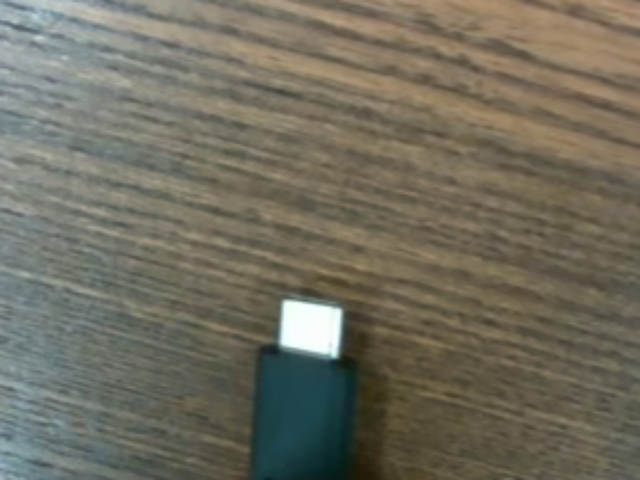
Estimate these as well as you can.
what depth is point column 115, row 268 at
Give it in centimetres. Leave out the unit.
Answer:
9.6
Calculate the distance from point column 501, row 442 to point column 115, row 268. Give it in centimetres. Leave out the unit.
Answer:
5.5
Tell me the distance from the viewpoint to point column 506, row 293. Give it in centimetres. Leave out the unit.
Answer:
9.2
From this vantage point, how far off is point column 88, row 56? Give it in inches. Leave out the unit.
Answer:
3.7
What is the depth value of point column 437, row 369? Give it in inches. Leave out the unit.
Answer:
3.7
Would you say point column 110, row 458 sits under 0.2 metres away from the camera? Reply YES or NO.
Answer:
YES
